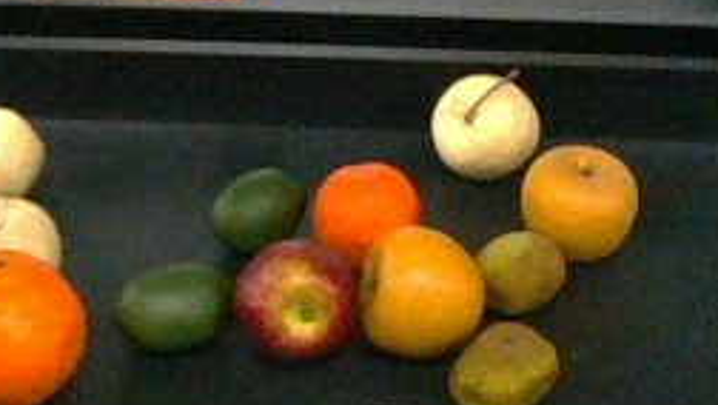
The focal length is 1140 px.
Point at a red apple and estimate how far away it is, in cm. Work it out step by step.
Position in the image: (300, 286)
Edge pixels: (232, 300), (357, 300)
Size in pixels = 357 - 232 = 125 px
Physical size: about 8.3 cm
Distance = focal length * physical size / size in pixels = 1140 * 8.3 / 125 = 75.7 cm
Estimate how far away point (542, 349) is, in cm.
72.5
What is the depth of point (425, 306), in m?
0.739
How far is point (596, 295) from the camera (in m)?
0.827
